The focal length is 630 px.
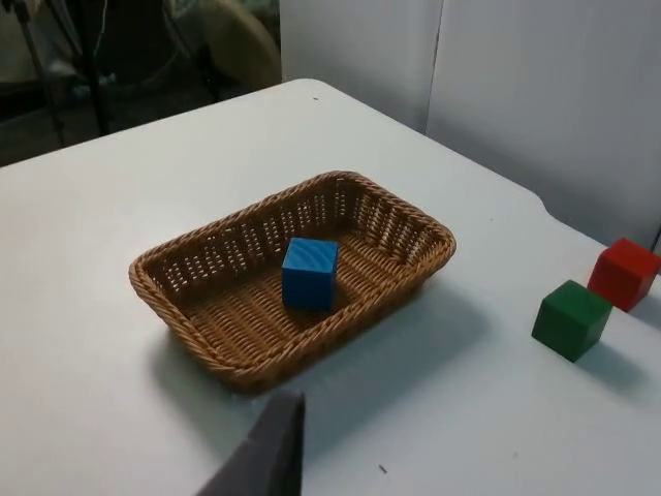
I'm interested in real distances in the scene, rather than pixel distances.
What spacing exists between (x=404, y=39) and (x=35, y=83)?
2113 mm

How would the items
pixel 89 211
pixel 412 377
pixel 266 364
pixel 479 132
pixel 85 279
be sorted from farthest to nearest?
pixel 479 132, pixel 89 211, pixel 85 279, pixel 412 377, pixel 266 364

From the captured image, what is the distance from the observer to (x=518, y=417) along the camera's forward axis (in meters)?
0.564

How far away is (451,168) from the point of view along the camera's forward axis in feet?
2.951

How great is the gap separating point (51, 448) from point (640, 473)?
1.597 ft

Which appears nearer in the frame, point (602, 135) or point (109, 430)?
point (109, 430)

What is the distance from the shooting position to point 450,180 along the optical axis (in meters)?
0.877

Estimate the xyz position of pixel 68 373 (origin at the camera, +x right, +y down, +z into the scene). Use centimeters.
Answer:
(-24.0, 9.9, 58.4)

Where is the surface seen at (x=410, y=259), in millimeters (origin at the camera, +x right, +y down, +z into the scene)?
(90, -7, 698)

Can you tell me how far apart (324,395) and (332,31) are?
0.789 meters

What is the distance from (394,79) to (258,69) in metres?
1.102

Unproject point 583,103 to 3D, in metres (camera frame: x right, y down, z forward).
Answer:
(0.320, -0.205, 0.803)

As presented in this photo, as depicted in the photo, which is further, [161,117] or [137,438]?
[161,117]

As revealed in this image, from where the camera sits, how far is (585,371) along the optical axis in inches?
24.07

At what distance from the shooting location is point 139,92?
295.2 cm

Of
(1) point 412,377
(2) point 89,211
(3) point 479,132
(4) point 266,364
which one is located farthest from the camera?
(3) point 479,132

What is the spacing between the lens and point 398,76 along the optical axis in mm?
1053

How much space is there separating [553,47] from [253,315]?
1.689 ft

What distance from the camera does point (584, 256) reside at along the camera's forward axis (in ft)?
2.468

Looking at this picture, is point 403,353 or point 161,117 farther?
point 161,117

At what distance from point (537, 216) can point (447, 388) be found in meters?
0.330

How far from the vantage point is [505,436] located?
54.9 cm

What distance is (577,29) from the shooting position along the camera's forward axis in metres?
0.771
